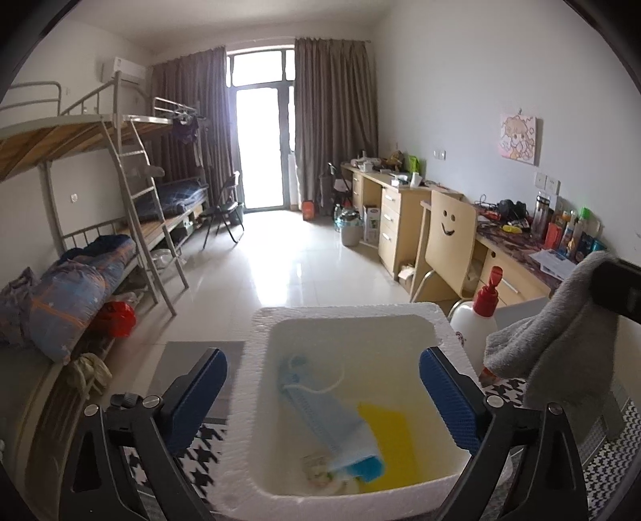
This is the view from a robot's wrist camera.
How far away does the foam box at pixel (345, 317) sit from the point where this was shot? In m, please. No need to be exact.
Its depth is about 0.21 meters.
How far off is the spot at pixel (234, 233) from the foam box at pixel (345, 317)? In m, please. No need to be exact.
Around 2.93 meters, point to point.
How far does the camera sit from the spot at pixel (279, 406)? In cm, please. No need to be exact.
Depth: 20 centimeters.
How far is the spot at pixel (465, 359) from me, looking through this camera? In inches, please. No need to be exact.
Maybe 6 inches.
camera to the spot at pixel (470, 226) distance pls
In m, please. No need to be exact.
About 0.88 meters.
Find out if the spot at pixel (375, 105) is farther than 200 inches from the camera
no
